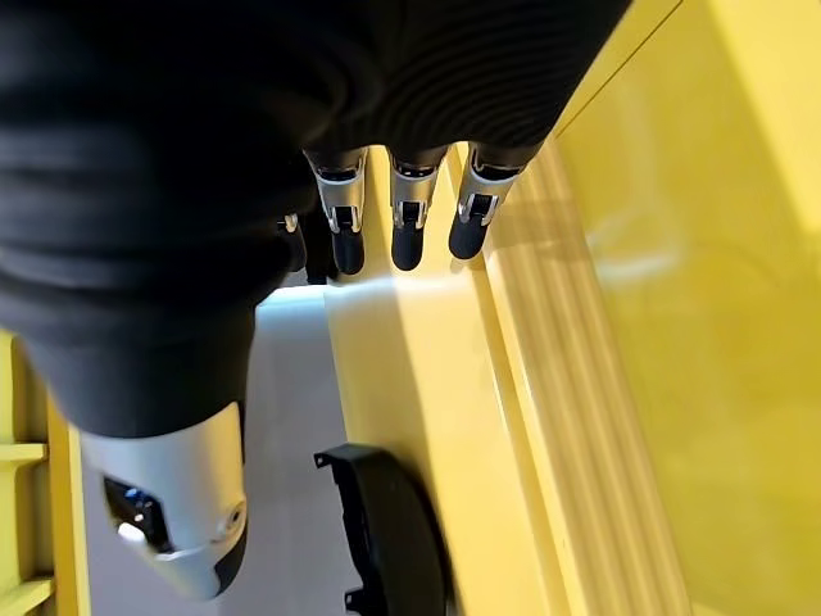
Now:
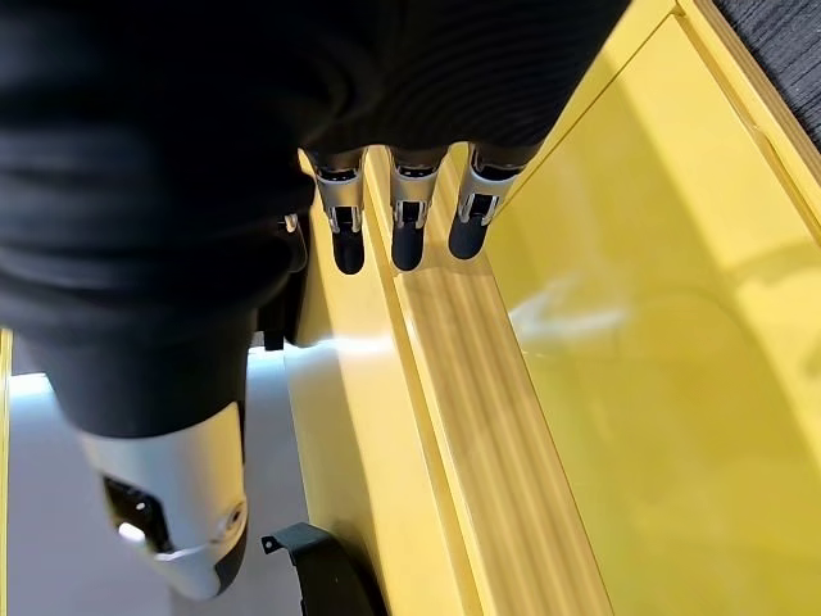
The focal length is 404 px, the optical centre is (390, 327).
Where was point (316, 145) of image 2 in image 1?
on the gripper
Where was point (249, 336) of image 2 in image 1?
on the gripper
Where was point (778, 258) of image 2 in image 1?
out of view
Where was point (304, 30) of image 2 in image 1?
on the gripper
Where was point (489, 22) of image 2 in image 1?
on the gripper
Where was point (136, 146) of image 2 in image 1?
on the gripper
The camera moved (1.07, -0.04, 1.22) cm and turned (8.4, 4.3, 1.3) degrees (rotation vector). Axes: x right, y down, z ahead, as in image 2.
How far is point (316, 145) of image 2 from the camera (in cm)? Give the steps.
Match in image 1: it moves with the camera, so can't triangulate
Estimated depth ≈ 7.5 cm
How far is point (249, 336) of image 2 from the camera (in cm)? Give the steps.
Match in image 1: it moves with the camera, so can't triangulate
Estimated depth ≈ 6.4 cm
